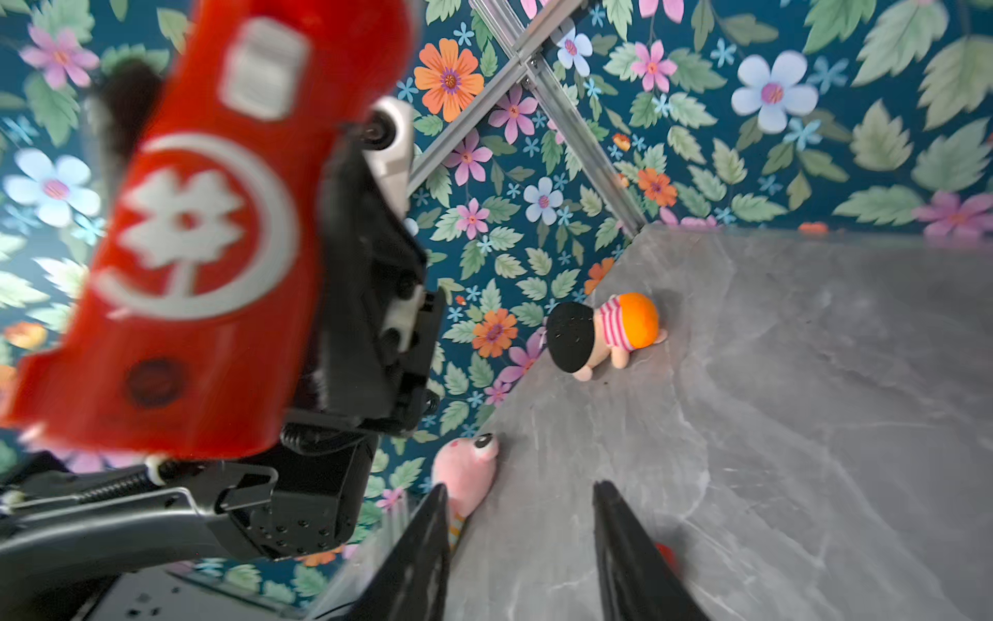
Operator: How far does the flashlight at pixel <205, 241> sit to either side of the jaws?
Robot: 5.7 cm to the left, approximately.
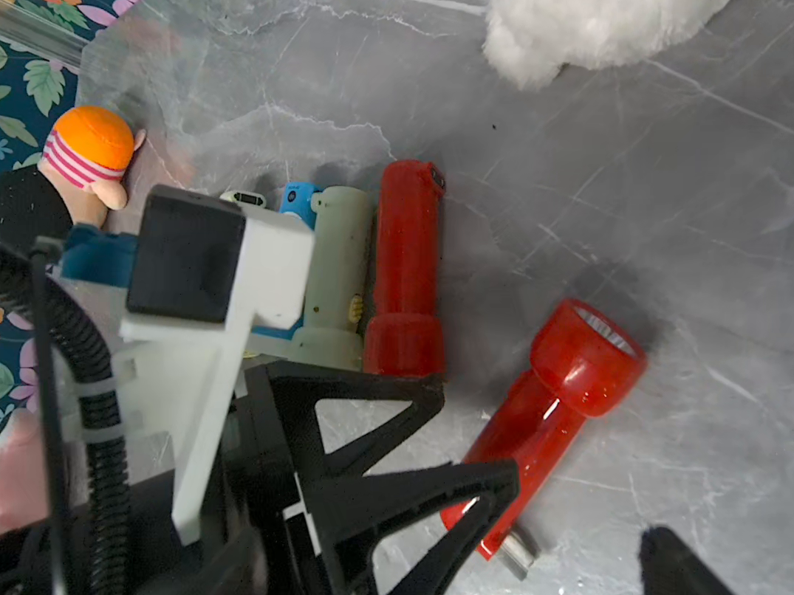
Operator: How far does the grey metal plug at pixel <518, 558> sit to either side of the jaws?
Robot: 3.8 cm to the right, approximately.
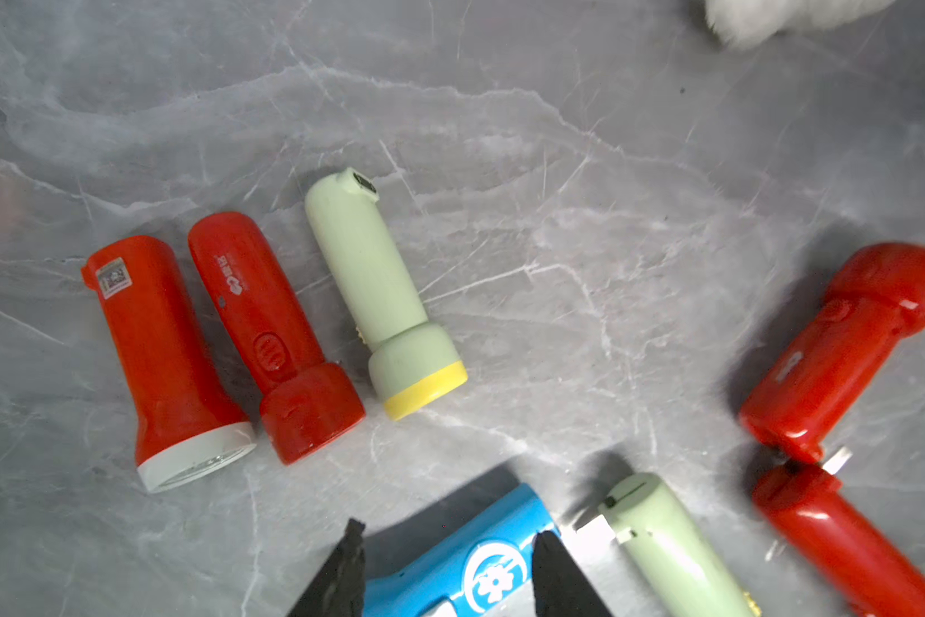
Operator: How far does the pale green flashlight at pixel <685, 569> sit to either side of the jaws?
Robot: 11.5 cm to the right, approximately.
